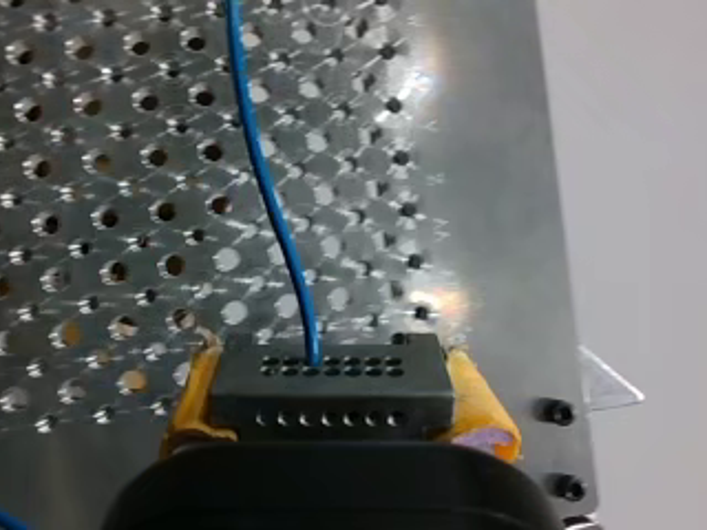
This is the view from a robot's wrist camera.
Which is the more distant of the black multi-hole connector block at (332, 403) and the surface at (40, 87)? The surface at (40, 87).
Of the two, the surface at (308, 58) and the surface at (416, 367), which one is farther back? The surface at (308, 58).
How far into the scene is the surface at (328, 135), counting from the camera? Approximately 24.9 centimeters.
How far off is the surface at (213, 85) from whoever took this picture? Approximately 24.1 centimeters.
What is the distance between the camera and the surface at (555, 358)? Approximately 26.5 centimeters.
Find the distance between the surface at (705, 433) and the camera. Approximately 29.5 centimeters.
